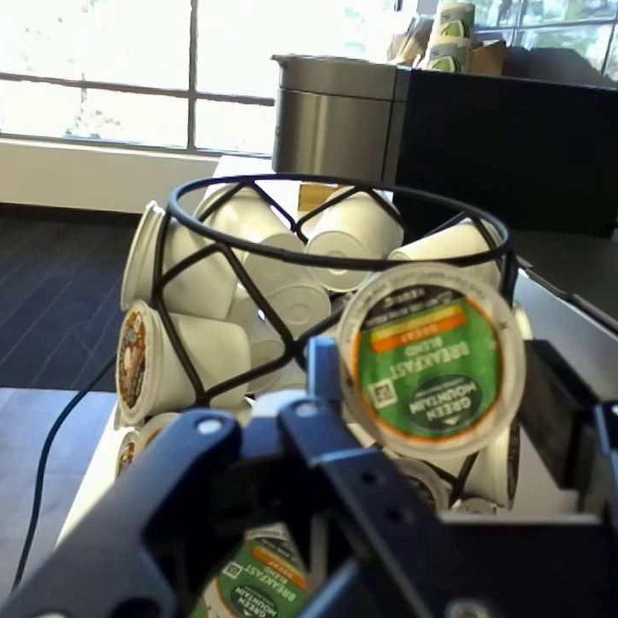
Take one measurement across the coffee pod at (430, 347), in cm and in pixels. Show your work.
Physical size: about 5.0 cm
Endpoints: (417, 261), (448, 457)
Size in pixels = sqrt((448 - 417)^2 + (457 - 261)^2) = 198 px
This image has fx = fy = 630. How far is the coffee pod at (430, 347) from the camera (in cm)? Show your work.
Depth = focal length * physical size / size in pixels = 630 * 5.0 / 198 = 15.9 cm
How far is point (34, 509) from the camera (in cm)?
167.2
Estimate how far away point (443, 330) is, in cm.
16.1
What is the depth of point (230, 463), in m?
0.113
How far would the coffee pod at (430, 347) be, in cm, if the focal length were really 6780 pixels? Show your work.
Depth = focal length * physical size / size in pixels = 6780 * 5.0 / 198 = 171.2 cm
